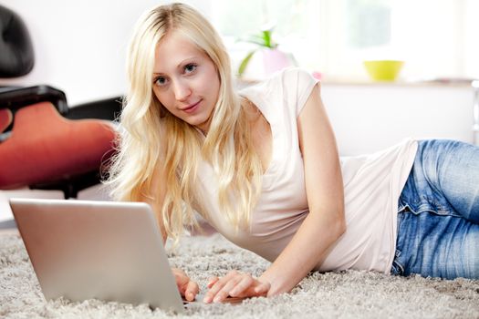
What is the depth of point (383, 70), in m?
3.490
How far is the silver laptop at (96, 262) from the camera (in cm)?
124.3
